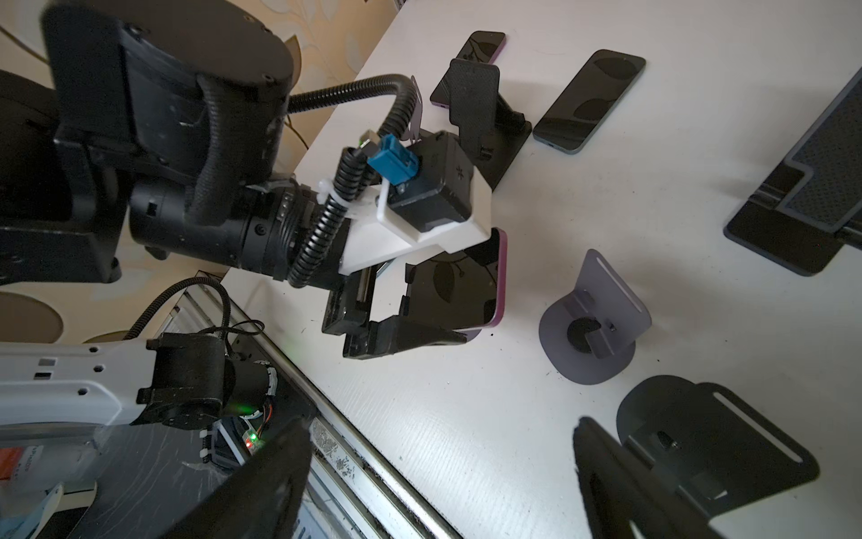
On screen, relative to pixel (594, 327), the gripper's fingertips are lower.
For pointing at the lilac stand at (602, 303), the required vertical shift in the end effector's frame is down.
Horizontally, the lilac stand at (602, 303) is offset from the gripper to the right.
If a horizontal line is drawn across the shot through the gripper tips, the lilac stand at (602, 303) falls above it.
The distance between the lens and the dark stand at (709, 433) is 19 cm.
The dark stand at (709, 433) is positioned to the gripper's right.
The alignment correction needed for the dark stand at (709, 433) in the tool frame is 16 cm right and 8 cm down.
